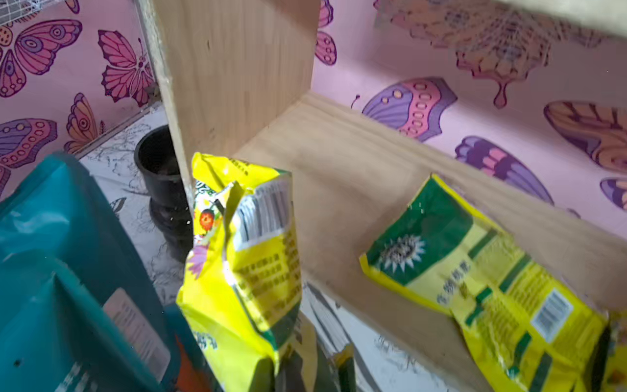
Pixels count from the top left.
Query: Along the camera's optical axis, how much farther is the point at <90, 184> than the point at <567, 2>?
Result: ~5.0 inches.
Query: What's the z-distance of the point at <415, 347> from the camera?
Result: ~9.4 inches.
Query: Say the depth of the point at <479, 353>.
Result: ~8.8 inches.
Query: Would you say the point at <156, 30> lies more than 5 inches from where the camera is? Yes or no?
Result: Yes.
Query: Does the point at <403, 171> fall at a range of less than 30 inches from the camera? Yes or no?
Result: Yes.
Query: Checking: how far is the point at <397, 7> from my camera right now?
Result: ~17.4 inches.
